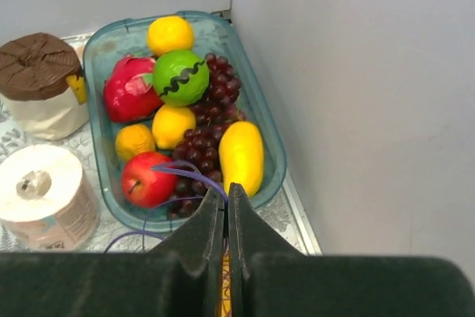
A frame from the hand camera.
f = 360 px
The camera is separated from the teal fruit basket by 59.1 cm.
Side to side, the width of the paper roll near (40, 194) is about 14.2 cm.
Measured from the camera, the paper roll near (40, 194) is 41.5 cm away.
